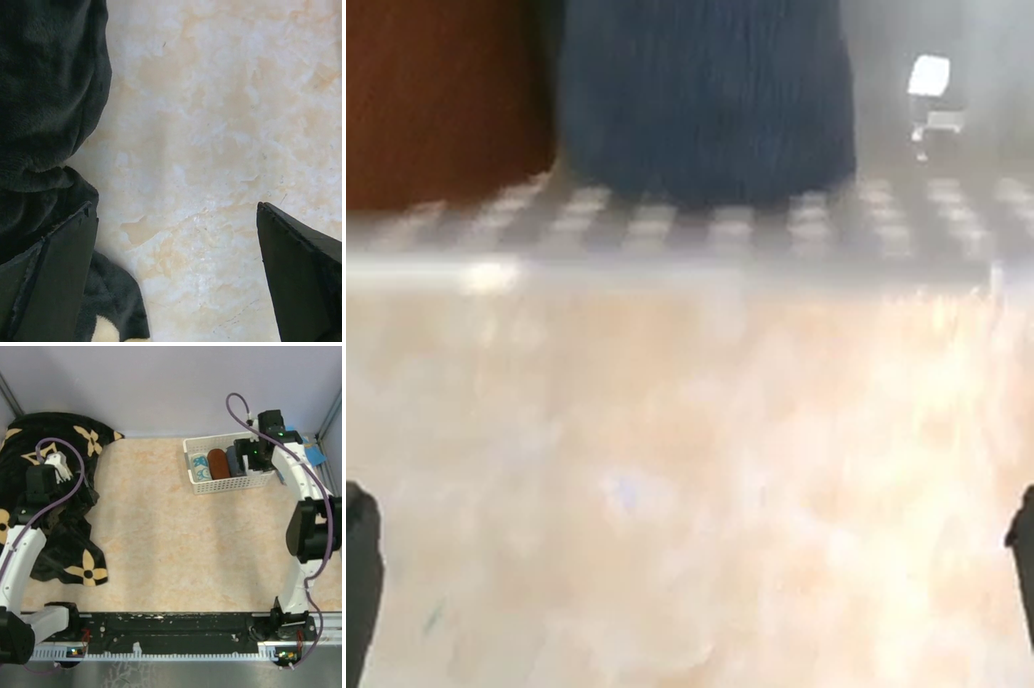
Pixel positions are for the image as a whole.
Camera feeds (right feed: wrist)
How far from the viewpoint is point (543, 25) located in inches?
8.71

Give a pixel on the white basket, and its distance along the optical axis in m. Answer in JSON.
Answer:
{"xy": [488, 232], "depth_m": 0.205}

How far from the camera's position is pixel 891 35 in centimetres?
26.0

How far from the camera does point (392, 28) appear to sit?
0.20 m

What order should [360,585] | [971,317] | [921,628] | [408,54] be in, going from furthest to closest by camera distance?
1. [921,628]
2. [971,317]
3. [408,54]
4. [360,585]

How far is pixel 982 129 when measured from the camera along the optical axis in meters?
0.26

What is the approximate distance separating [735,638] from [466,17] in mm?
178

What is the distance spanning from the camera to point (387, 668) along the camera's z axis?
31.6 cm

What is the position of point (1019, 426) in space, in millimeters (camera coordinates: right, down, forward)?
(83, 21, 285)

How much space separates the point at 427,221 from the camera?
0.690 ft

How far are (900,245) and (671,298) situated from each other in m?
0.09

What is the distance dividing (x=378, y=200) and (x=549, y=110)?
0.04m

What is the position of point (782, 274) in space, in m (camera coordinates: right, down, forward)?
(0.016, -0.011, 0.191)

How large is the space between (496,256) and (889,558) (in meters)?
0.15

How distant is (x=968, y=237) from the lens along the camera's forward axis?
204mm

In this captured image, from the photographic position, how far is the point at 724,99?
0.20m

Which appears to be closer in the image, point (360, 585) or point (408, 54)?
point (360, 585)
